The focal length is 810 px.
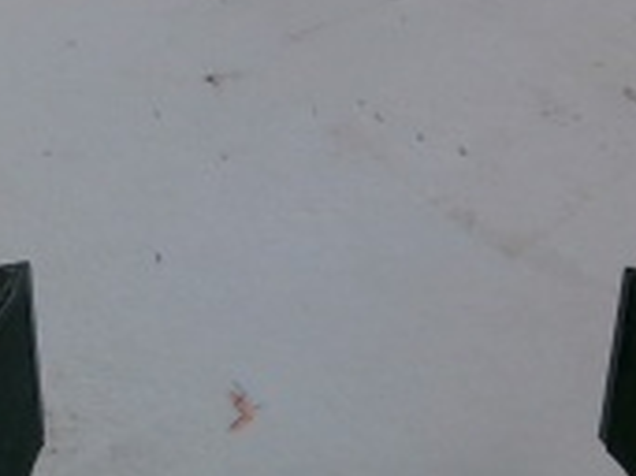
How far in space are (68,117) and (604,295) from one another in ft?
0.561

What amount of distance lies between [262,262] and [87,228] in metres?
0.051

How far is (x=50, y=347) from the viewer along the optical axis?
0.192 meters

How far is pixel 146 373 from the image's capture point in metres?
0.189

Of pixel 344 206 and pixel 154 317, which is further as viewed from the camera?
pixel 344 206

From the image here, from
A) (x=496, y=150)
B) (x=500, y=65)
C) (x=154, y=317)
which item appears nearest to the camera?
(x=154, y=317)

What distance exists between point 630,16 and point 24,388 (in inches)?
12.13

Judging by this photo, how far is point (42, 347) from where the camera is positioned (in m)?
0.191

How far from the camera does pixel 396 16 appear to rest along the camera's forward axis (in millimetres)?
323

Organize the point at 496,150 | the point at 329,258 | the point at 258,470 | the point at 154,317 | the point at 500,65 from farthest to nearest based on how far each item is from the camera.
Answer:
the point at 500,65 → the point at 496,150 → the point at 329,258 → the point at 154,317 → the point at 258,470

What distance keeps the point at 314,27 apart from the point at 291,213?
10.8 cm

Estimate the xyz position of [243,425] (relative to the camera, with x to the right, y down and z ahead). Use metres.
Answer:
(-0.017, 0.043, 0.180)

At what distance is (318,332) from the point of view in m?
0.202

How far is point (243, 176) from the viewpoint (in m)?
0.245

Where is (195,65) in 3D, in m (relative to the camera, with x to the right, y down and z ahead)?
(-0.044, -0.062, 0.289)

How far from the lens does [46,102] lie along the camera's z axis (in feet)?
0.873

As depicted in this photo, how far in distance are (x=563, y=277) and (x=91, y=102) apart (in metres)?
0.159

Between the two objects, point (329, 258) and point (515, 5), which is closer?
point (329, 258)

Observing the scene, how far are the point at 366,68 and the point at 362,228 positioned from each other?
8.5cm

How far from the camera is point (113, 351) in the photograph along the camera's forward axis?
193 mm

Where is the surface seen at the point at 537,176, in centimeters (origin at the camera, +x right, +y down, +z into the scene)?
(6.6, -1.8, 25.5)

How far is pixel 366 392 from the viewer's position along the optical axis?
190 mm

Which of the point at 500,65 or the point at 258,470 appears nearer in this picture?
the point at 258,470
